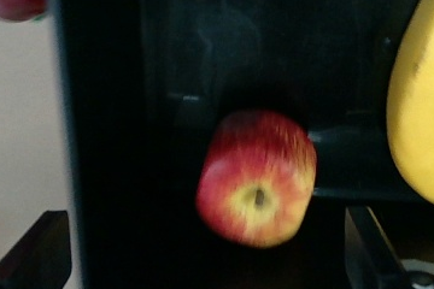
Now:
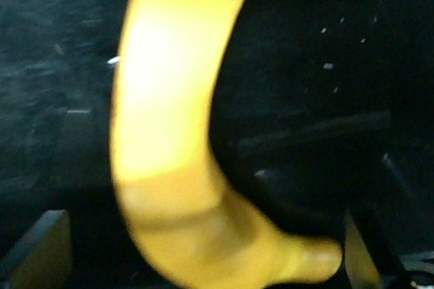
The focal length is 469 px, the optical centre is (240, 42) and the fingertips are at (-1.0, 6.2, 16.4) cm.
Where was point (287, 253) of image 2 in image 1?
out of view
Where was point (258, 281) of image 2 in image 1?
out of view
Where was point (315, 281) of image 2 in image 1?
out of view
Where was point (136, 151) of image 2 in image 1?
[423, 95]
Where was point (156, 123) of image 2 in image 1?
out of view
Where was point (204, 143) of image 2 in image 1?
out of view
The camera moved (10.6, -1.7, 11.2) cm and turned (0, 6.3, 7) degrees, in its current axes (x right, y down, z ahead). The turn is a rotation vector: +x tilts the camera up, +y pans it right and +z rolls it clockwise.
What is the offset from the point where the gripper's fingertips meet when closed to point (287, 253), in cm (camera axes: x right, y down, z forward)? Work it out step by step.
In image 1: out of view, so can't triangulate
Depth ≈ 19.5 cm
Right of the camera = (x - centre x) * depth / focal length = (287 - 240) * 19.5 / 469 = 2.0 cm
Down from the camera = (y - centre y) * depth / focal length = (253 - 42) * 19.5 / 469 = 8.8 cm
Offset = (right, down, depth) - fingertips = (2.0, 8.8, 19.5) - (-1.0, 6.2, 16.4) = (3.0, 2.6, 3.1) cm
Would the fingertips close on that exact spot? no
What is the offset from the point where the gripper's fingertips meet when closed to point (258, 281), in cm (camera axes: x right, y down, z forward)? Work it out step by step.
In image 1: out of view, so can't triangulate
Depth ≈ 18.7 cm
Right of the camera = (x - centre x) * depth / focal length = (258 - 240) * 18.7 / 469 = 0.7 cm
Down from the camera = (y - centre y) * depth / focal length = (281 - 42) * 18.7 / 469 = 9.5 cm
Offset = (right, down, depth) - fingertips = (0.7, 9.5, 18.7) - (-1.0, 6.2, 16.4) = (1.7, 3.3, 2.3) cm
Would the fingertips close on that exact spot? no
